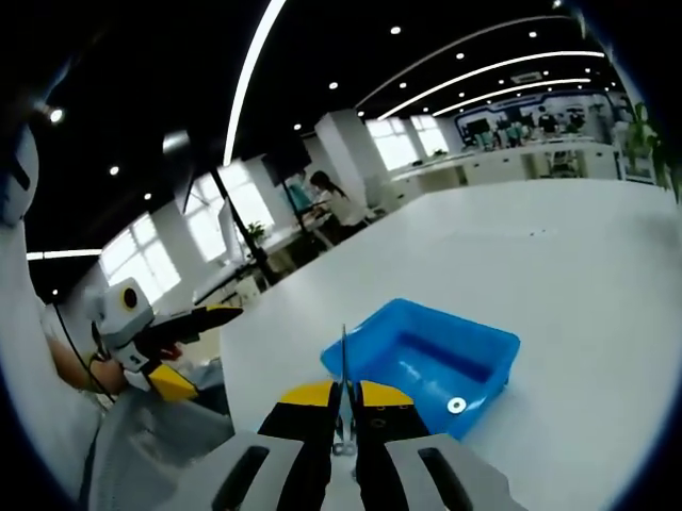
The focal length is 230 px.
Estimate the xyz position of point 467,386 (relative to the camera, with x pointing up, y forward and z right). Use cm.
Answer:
(-10.9, 17.0, 11.7)

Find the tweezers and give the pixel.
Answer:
(344, 356)

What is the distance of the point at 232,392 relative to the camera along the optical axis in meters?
0.306

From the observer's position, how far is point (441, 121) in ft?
16.382

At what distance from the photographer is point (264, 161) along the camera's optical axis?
74.54 inches

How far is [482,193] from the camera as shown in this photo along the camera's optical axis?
723 mm

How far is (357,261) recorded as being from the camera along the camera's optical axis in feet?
2.026

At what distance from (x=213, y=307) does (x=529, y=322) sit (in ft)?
1.245

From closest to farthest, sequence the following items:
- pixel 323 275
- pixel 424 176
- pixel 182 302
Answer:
pixel 323 275
pixel 424 176
pixel 182 302

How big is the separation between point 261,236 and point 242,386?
2998 millimetres

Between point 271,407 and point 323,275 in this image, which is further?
point 323,275

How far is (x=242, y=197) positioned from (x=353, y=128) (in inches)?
99.16

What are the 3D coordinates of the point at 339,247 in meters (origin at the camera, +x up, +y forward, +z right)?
(0.094, 0.844, -0.016)

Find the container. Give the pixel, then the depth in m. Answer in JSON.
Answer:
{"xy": [426, 356], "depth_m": 0.231}

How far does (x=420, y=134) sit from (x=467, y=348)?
259.06 inches

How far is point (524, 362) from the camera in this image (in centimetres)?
15.6

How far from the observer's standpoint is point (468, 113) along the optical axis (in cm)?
404.2

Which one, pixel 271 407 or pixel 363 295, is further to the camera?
pixel 363 295

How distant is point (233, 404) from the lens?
27.9 centimetres
